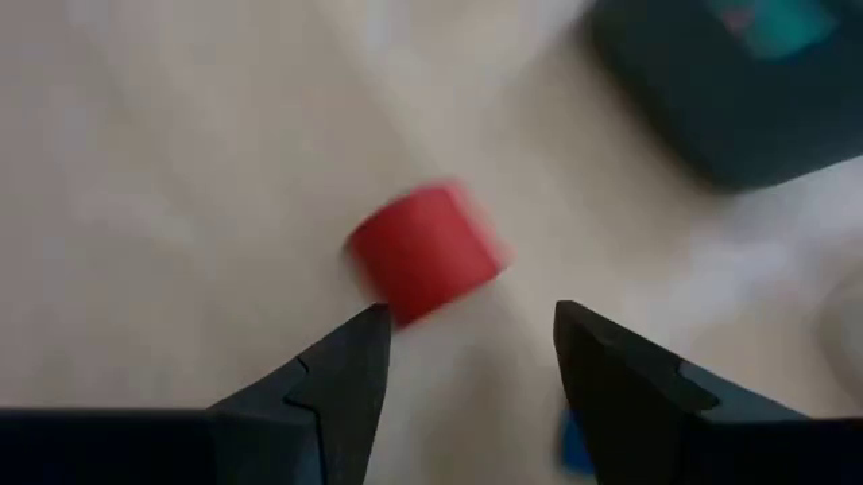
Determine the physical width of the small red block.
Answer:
Approximately 3.6 cm.
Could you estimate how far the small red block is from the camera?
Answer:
Approximately 11.3 cm.
